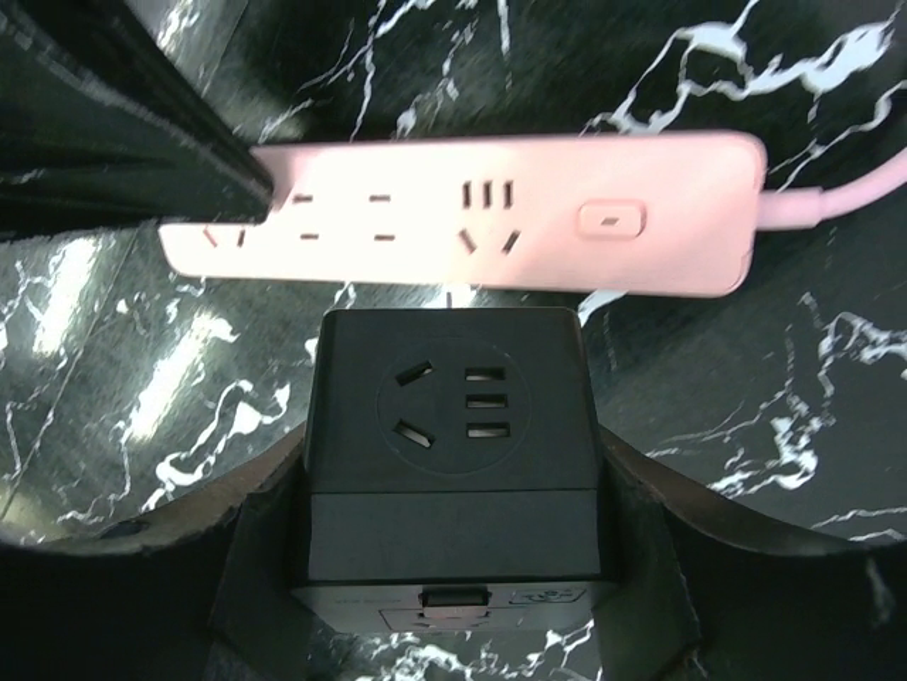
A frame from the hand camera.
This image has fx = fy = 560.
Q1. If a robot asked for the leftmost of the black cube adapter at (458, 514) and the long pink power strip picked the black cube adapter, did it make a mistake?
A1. no

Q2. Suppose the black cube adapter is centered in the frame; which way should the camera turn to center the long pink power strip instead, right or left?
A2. right

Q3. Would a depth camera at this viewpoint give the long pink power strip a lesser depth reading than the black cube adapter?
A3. no

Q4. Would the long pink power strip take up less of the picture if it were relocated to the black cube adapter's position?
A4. no

